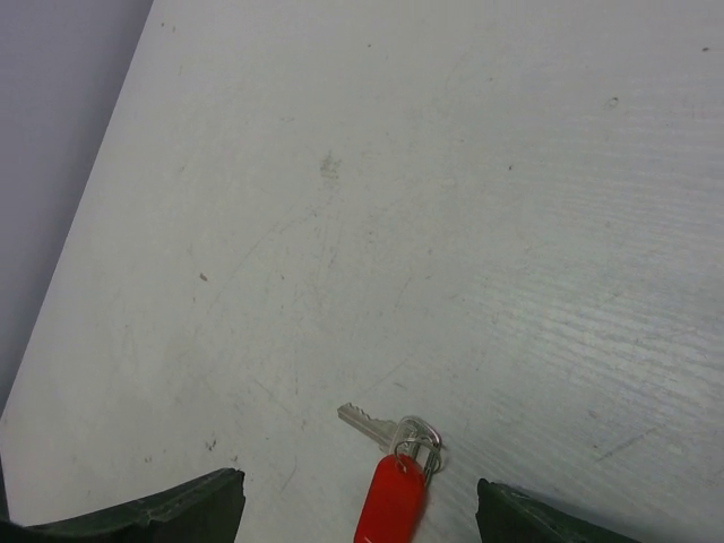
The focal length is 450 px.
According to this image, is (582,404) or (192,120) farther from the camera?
(192,120)

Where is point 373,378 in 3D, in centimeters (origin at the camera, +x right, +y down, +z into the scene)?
(0.6, 4.4, 18.2)

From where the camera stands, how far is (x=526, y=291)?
0.483ft

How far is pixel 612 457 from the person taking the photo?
120mm

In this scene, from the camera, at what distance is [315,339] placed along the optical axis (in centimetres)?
21.1

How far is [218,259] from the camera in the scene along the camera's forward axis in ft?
0.956

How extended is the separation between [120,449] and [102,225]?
0.269 metres

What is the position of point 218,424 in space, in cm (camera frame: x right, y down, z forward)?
(-7.9, 8.7, 24.8)

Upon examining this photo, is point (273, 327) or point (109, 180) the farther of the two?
point (109, 180)

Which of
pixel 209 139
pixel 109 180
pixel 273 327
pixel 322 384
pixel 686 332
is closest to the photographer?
pixel 686 332

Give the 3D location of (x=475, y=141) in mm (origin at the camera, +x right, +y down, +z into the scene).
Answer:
(46, -50, 175)

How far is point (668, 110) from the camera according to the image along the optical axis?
0.430 feet

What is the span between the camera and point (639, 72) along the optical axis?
0.139 metres

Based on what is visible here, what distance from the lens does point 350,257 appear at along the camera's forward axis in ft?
0.683

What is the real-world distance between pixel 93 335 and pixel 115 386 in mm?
93

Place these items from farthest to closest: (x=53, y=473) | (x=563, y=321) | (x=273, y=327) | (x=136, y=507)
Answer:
(x=53, y=473), (x=273, y=327), (x=563, y=321), (x=136, y=507)

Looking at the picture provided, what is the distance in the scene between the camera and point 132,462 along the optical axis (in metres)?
0.309

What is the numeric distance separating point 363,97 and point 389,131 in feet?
0.105

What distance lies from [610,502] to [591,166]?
9.9 centimetres

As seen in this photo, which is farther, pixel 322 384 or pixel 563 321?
pixel 322 384

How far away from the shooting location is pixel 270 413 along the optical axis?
22.0 centimetres

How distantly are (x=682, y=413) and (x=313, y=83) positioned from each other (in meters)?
0.238

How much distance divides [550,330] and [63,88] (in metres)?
0.690
